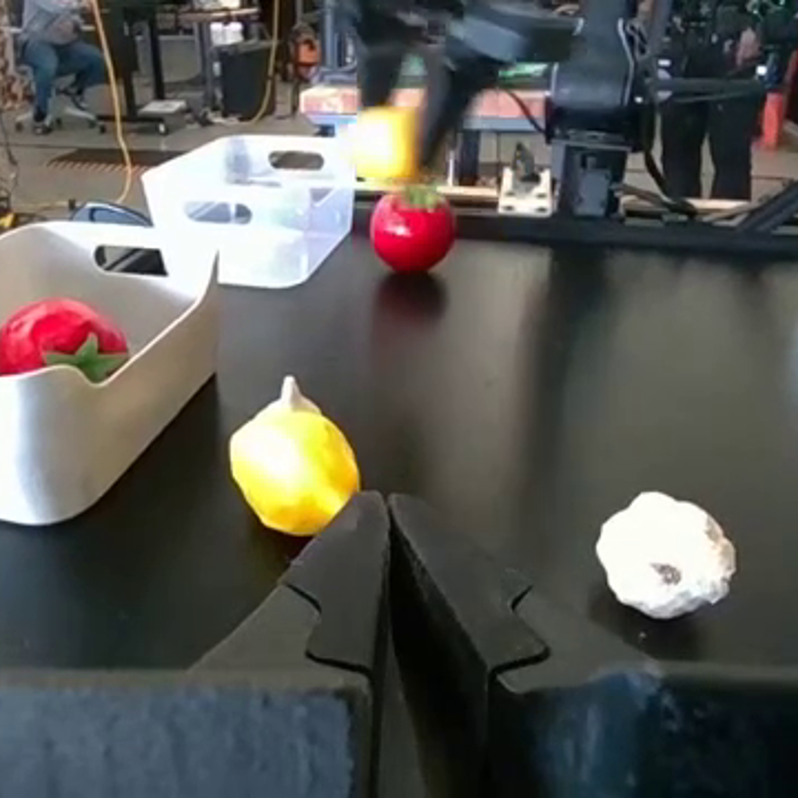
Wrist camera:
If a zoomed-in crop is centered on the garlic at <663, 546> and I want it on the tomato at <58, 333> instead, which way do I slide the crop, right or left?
left

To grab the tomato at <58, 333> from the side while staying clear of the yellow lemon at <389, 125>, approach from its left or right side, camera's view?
left

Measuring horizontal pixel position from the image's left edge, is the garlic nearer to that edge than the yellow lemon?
no

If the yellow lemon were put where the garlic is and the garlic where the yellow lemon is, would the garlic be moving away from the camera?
yes

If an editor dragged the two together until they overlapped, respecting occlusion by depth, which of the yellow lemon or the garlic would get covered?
the yellow lemon

